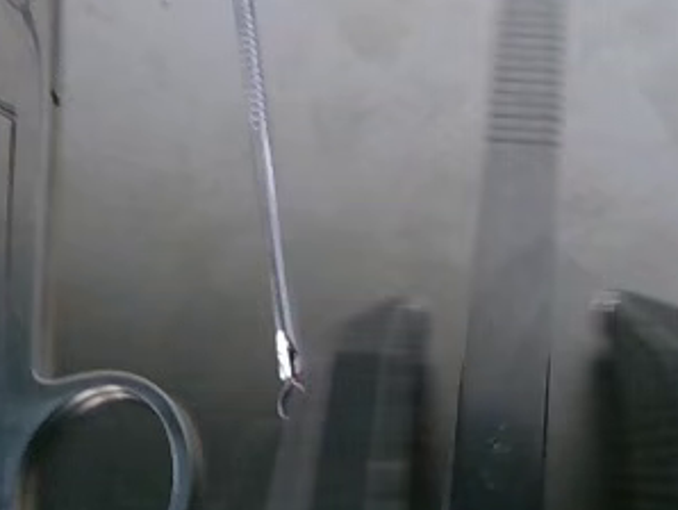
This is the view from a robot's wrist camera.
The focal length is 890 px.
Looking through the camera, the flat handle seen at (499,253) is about 11.0 centimetres away.
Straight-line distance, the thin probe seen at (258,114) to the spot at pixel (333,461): 6.7 centimetres.
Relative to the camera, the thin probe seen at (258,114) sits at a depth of 12.5 centimetres.
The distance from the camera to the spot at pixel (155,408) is 10.8 centimetres.
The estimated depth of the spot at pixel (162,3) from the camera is 13.7 centimetres.
